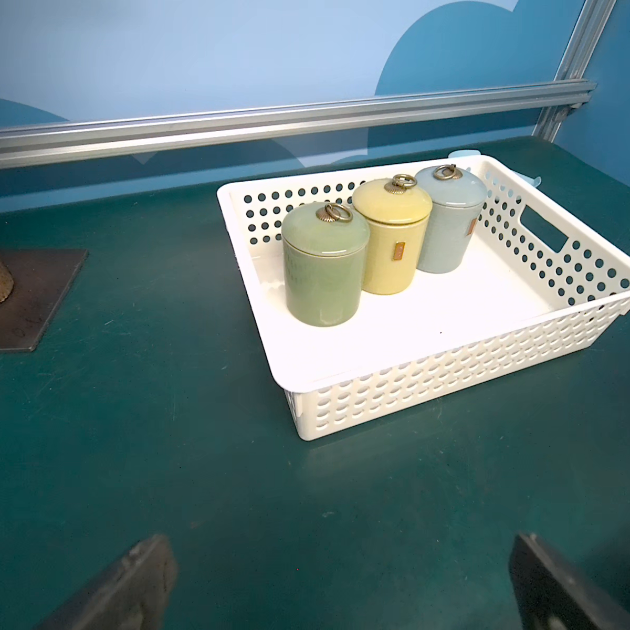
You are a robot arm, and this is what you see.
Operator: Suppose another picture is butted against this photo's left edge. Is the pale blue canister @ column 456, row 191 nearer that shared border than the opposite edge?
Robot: No.
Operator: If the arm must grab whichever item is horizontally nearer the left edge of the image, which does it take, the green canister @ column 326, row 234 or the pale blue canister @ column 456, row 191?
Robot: The green canister.
